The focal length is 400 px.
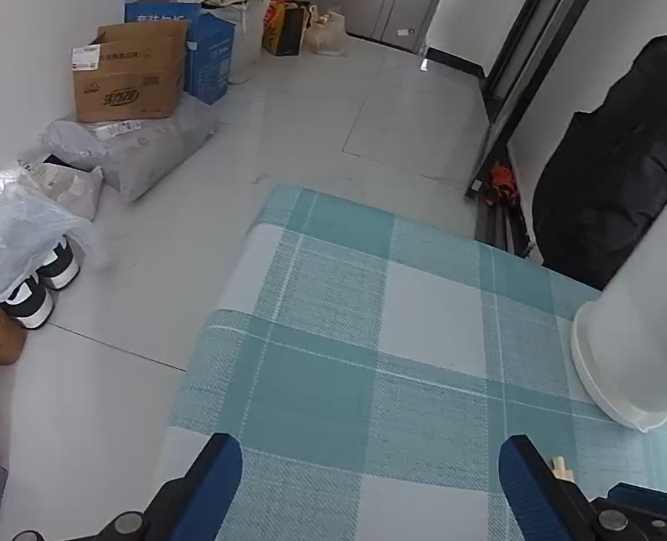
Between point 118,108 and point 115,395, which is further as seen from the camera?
point 118,108

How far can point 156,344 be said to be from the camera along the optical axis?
63.7 cm

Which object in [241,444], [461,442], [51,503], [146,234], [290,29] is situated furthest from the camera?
[290,29]

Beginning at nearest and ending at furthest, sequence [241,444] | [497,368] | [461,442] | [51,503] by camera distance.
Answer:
[241,444]
[461,442]
[497,368]
[51,503]

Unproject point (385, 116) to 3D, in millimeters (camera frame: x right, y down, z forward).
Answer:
(177, -565, 1369)

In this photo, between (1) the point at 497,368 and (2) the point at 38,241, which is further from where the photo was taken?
(2) the point at 38,241

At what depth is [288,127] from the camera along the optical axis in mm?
1173

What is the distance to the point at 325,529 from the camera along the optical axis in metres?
0.15

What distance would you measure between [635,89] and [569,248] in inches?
10.55

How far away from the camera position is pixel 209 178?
0.95 metres

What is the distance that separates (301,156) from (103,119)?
21.71 inches

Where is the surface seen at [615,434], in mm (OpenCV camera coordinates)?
(198, 108, 210)

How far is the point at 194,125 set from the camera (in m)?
0.95

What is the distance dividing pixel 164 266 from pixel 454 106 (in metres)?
1.42

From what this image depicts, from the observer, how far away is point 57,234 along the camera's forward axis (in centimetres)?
60.1

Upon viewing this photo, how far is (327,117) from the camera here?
1.27 meters

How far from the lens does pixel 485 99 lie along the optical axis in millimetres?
1822

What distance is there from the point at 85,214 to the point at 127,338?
330mm

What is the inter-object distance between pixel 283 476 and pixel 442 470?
3.20 inches

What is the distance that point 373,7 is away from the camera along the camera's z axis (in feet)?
6.50

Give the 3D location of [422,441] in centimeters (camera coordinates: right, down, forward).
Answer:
(4.5, 8.7, 18.7)

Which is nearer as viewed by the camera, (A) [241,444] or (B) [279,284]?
(A) [241,444]

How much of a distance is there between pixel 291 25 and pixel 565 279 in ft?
5.56
